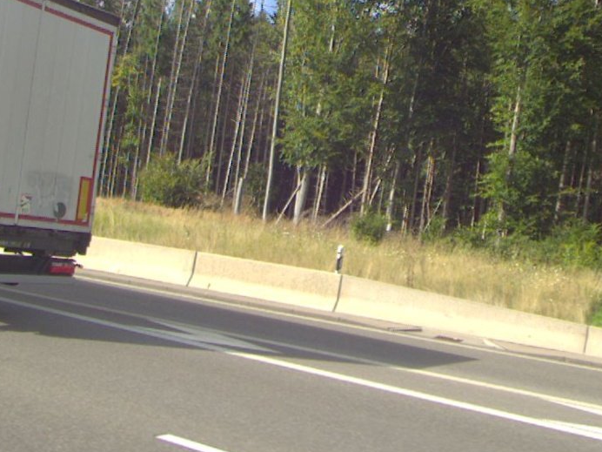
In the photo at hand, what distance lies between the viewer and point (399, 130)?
6230cm

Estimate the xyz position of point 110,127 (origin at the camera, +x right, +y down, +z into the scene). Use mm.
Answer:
(-2293, -1135, 10340)

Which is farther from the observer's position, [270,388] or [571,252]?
[571,252]

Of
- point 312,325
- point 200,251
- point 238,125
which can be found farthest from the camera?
point 238,125

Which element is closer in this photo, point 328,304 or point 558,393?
point 558,393

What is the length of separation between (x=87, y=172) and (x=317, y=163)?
3867 cm

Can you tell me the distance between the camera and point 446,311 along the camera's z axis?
54.1 feet

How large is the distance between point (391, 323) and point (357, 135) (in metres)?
40.1

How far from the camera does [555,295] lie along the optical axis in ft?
67.6

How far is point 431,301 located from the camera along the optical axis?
16.6m

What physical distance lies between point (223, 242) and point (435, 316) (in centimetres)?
880

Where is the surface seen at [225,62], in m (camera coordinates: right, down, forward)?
(-6.20, -12.96, 71.05)

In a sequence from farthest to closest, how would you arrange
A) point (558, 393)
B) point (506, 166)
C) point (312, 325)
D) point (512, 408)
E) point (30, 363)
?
point (506, 166) → point (312, 325) → point (558, 393) → point (512, 408) → point (30, 363)

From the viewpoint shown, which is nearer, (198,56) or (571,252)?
(571,252)

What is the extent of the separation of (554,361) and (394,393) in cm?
622

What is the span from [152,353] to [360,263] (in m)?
13.7

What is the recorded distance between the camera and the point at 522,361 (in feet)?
44.9

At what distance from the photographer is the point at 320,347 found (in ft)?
40.2

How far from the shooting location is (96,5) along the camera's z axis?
10030mm

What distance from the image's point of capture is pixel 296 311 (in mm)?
16929

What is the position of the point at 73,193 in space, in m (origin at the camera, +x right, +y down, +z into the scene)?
(-2.64, -0.36, 9.98)

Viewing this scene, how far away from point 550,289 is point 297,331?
9.36 metres

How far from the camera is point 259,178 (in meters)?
72.2
